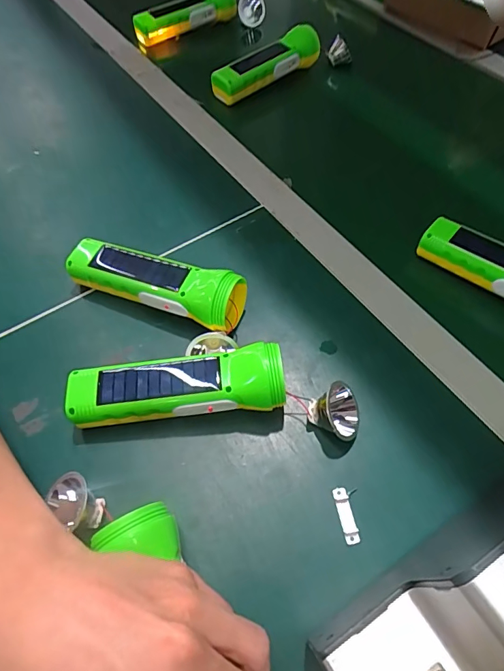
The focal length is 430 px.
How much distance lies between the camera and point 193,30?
2.261 ft

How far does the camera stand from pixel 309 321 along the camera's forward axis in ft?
1.27

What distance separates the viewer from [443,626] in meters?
0.20

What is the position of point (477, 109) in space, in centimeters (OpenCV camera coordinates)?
(52.7, -52.8, 99.9)

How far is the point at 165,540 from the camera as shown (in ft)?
0.86

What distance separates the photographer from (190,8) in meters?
0.65

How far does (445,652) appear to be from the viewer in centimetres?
19.8

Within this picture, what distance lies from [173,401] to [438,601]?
7.84 inches

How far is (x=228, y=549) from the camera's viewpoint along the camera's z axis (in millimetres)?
294

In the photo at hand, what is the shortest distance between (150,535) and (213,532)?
2.15 inches

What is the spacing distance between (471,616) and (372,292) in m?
0.34

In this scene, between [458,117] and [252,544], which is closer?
[252,544]

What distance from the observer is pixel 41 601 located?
201 mm

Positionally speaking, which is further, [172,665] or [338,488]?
[338,488]

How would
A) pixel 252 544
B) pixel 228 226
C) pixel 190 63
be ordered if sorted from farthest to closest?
pixel 190 63, pixel 228 226, pixel 252 544

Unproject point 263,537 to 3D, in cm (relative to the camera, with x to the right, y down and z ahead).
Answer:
(0.8, 14.1, 29.8)

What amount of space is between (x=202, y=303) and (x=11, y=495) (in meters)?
0.19

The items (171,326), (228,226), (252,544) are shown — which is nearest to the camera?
(252,544)

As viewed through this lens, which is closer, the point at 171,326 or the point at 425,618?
the point at 425,618

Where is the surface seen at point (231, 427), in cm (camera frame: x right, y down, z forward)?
(-1.6, 7.2, 33.7)

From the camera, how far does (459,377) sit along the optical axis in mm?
464

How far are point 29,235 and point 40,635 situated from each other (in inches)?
15.35

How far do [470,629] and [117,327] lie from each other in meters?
0.34
